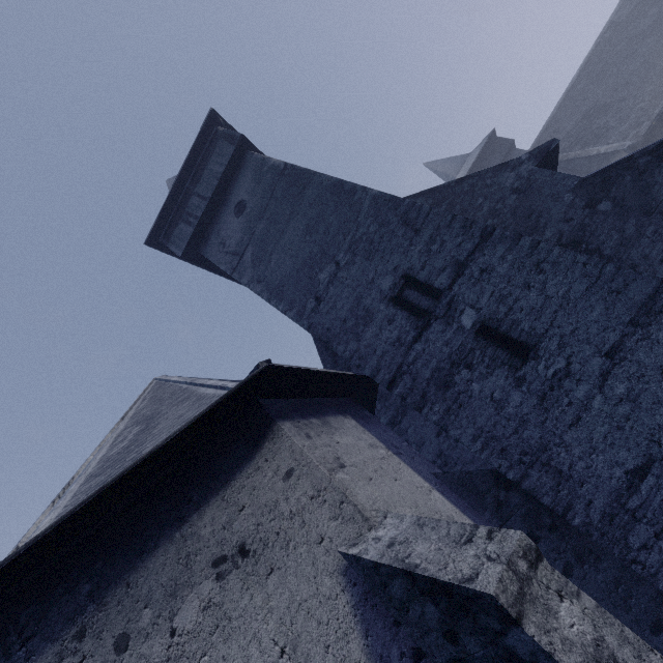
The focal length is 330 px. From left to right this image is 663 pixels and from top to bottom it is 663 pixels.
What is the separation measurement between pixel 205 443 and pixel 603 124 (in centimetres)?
2524

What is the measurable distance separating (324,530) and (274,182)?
26.3 feet

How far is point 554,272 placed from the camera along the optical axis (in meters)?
5.02

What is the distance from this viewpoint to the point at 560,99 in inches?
874

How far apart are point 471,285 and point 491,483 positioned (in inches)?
128

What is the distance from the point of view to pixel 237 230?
9109mm

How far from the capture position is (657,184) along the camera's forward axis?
6172 millimetres

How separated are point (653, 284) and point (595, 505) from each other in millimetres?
3015

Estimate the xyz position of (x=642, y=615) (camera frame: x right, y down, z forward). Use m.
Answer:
(3.99, 3.65, 4.25)

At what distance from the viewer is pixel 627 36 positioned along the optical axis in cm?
1958

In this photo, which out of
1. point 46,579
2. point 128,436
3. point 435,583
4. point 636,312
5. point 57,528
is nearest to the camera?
point 435,583

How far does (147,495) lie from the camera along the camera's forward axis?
13.1 feet

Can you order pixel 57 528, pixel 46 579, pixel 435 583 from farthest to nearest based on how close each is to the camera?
1. pixel 46 579
2. pixel 57 528
3. pixel 435 583

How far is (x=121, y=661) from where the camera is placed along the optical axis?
9.95 ft

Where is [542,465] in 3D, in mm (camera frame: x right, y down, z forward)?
(2993, 1905, 4707)

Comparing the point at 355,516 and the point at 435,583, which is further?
the point at 355,516

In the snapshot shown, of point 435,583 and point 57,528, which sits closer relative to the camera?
point 435,583

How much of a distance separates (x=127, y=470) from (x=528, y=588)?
3808 mm

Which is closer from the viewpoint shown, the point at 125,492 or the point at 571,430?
the point at 125,492

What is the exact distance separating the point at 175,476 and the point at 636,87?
2681 cm

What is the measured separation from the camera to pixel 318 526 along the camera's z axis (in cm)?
362

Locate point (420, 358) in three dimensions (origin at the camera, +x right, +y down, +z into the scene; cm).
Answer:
(157, 49, 588)

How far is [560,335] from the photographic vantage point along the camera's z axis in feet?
15.9
